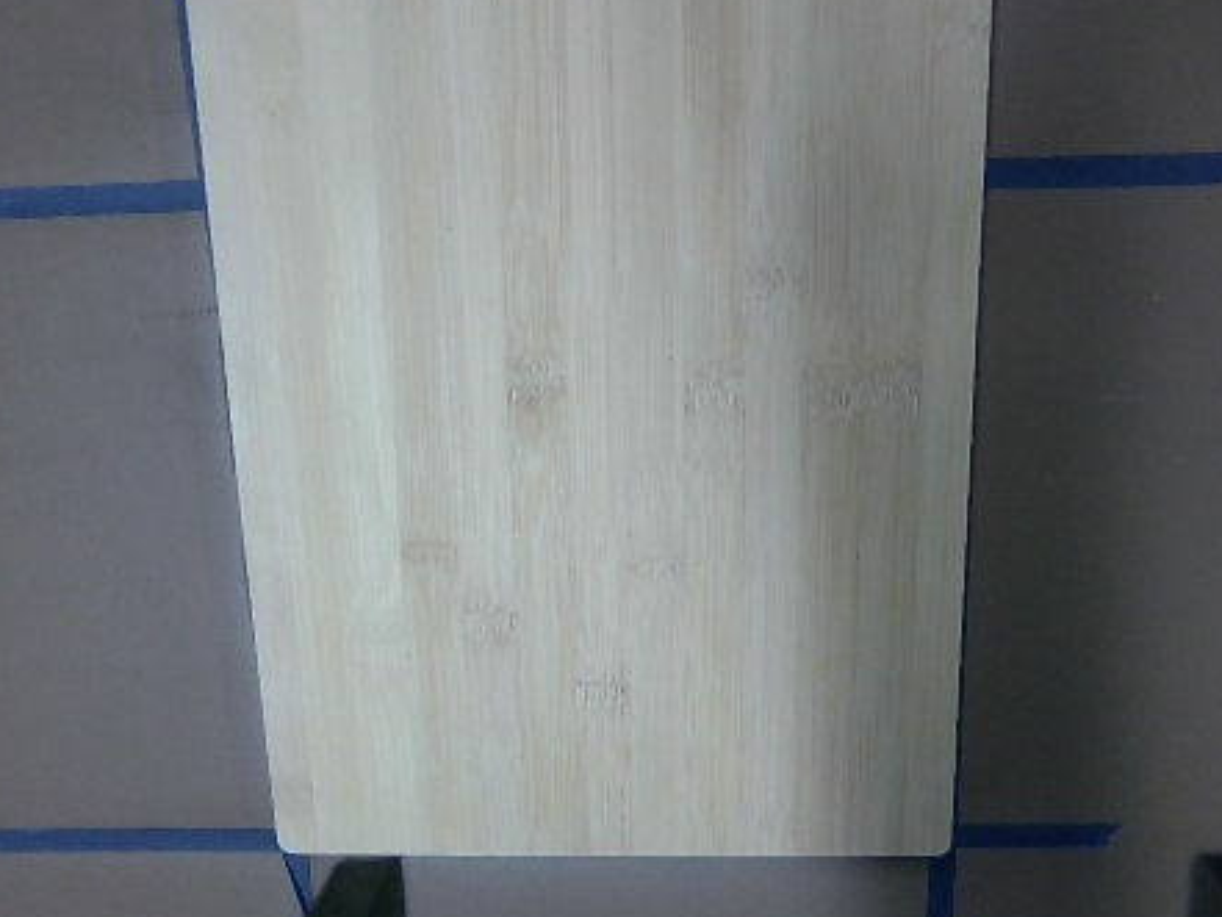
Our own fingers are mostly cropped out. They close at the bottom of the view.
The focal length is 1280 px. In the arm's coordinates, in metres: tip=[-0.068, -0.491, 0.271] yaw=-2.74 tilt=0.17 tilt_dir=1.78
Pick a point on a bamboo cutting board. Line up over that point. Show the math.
Bamboo cutting board: at (597, 162)
Going straight down, the gripper lands at: (751, 393)
Error right in the image ~ -0.047 m
Error up in the image ~ 0.073 m
Image right, in the arm's axes = (cos(yaw), sin(yaw)) = (cos(-2.74), sin(-2.74)) = (-0.920, -0.391)
Image up, in the arm's axes = (-sin(yaw), cos(yaw)) = (0.391, -0.920)
Move = error right * image right + error up * image up = -0.047 * (-0.920, -0.391) + 0.073 * (0.391, -0.920) = (0.072, -0.049) m
Target = tip + move = (-0.068, -0.491) + (0.072, -0.049) = (0.004, -0.540) m
Length of the move = sqrt(0.072**2 + (-0.049)**2) = 0.087 m
Already lined up (within 0.02 m)? 0.087 >= 0.02, so no
